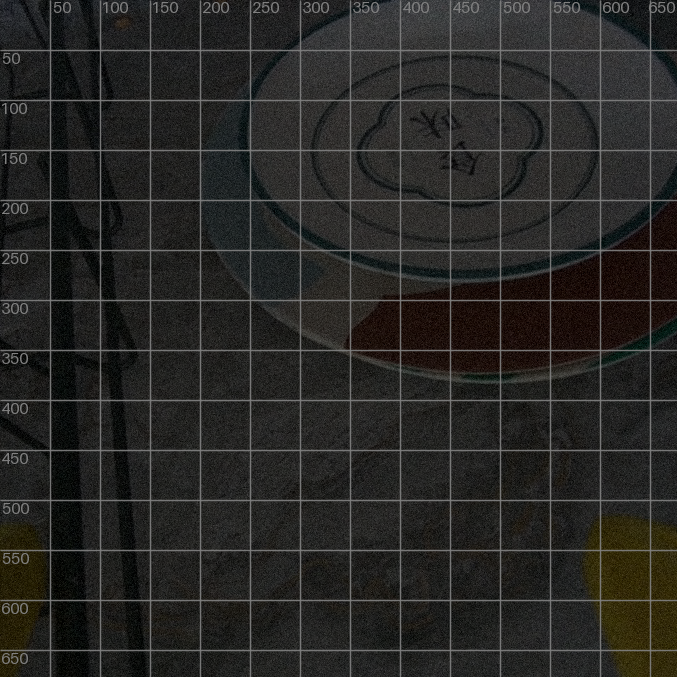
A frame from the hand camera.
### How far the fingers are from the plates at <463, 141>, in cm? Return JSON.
{"estimate_cm": 22.6}

